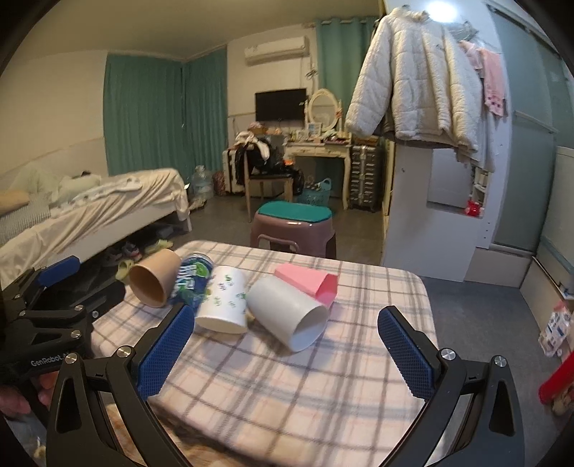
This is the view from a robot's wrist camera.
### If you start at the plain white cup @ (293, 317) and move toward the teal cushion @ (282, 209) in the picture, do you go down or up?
Up.

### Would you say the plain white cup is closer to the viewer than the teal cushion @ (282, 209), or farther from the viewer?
Closer.

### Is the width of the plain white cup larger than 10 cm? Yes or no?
No.

